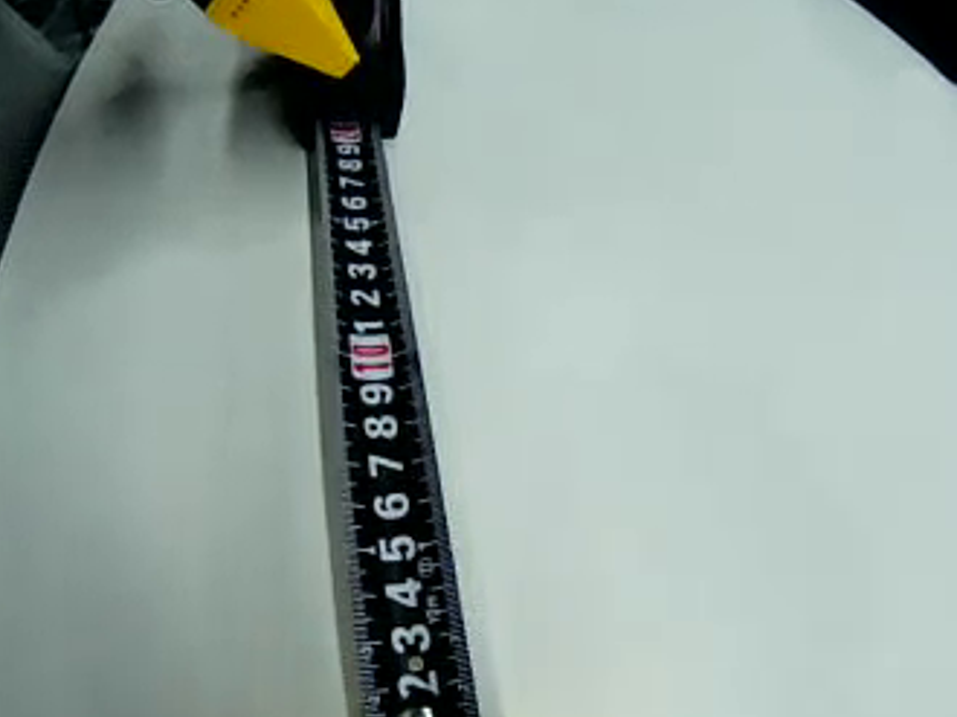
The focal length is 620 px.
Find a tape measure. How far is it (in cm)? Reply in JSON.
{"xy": [410, 666], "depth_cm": 12.1}
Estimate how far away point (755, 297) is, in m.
0.170
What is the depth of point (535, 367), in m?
0.161
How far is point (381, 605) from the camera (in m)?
0.127
